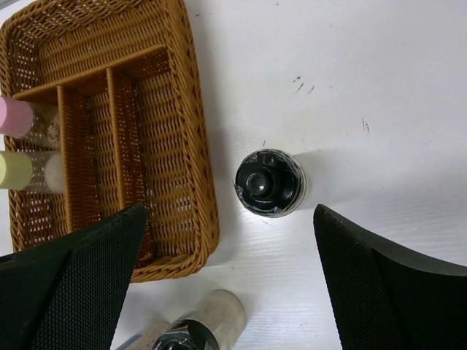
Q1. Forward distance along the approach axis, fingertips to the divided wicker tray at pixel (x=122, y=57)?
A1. 25.4 centimeters.

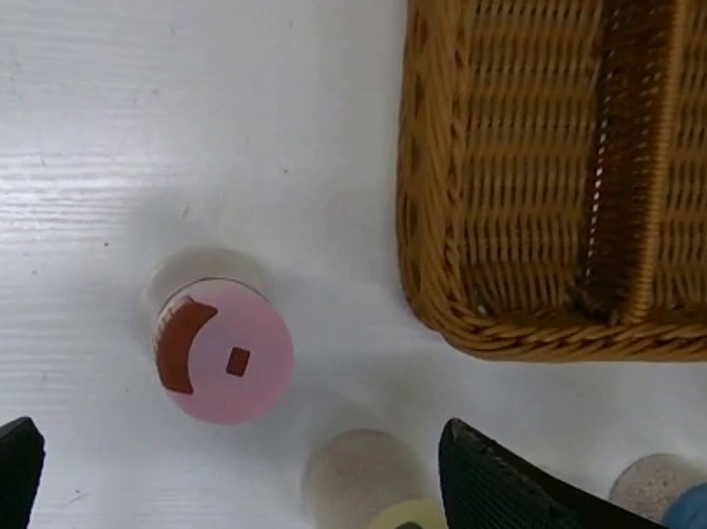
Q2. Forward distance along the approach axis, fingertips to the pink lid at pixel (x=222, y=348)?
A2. 6.4 centimeters.

